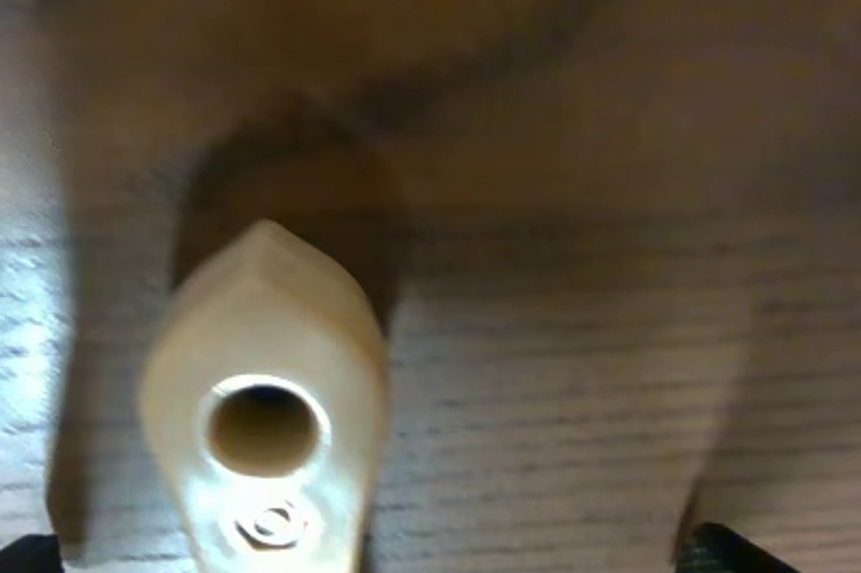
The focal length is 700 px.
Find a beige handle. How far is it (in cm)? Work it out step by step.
Location: (265, 371)
Endpoints: (162, 473), (375, 473)
Size in the image = 375 − 162 = 213 px
True size ≈ 2.2 cm
Distance = focal length × true size ÷ size in the image = 700 × 2.2 ÷ 213 = 7.2 cm
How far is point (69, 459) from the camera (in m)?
0.092
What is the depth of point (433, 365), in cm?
8.4
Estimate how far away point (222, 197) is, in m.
0.074
